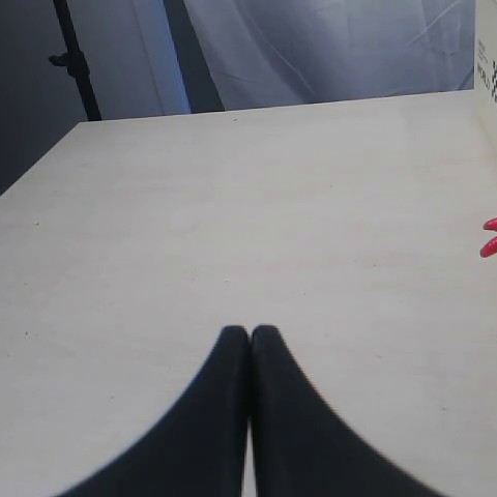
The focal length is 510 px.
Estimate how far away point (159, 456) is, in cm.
6.7
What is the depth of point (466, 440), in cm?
26.8
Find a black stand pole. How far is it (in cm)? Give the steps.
Location: (74, 59)
Opposite edges: (58, 66), (84, 57)
Span in the image = sqrt((84 - 58)**2 + (66 - 57)**2) = 28 px
True span ~ 4.2 cm
Depth = focal length * true span / span in the image = 510 * 4.2 / 28 = 76.5 cm
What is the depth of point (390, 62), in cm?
78.8
